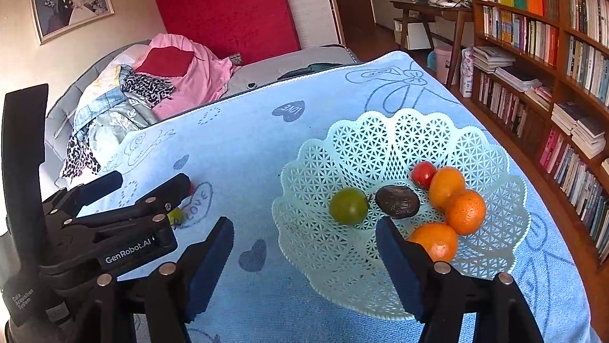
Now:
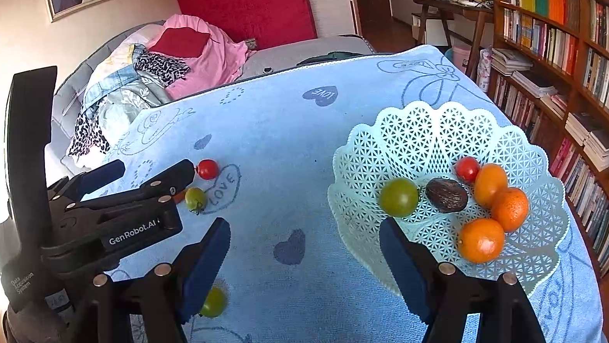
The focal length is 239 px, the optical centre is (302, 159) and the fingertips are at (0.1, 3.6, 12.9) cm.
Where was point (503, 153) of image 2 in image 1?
[462, 154]
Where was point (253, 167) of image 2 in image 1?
[224, 183]
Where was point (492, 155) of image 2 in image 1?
[451, 157]
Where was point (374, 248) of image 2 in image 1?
[320, 255]
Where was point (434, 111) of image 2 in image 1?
[388, 120]
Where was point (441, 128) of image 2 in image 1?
[396, 135]
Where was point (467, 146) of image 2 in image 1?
[424, 150]
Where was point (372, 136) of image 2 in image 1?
[324, 149]
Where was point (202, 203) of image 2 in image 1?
[179, 219]
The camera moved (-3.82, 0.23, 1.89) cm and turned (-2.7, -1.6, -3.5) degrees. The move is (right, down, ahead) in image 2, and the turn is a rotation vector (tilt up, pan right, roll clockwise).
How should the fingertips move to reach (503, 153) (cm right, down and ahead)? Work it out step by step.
In image 1: (462, 154)
Lens distortion: too large to triangulate
Depth ≈ 18.5 cm
Right of the camera ≈ 21.2 cm
Down from the camera ≈ -0.7 cm
From the fingertips = (right, down, depth) − fingertips = (21.2, -0.7, 18.5) − (0.1, 3.6, 12.9) = (21.1, -4.3, 5.6) cm
Between the fingers? no
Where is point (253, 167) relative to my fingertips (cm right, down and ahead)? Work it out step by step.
In image 1: (224, 183)
Lens distortion: too large to triangulate
Depth ≈ 30.7 cm
Right of the camera = (x − centre x) × depth / focal length = (253 − 302) × 30.7 / 239 = -6.3 cm
Down from the camera = (y − centre y) × depth / focal length = (167 − 159) × 30.7 / 239 = 1.0 cm
From the fingertips = (right, down, depth) − fingertips = (-6.3, 1.0, 30.7) − (0.1, 3.6, 12.9) = (-6.4, -2.6, 17.8) cm
Between the fingers? no
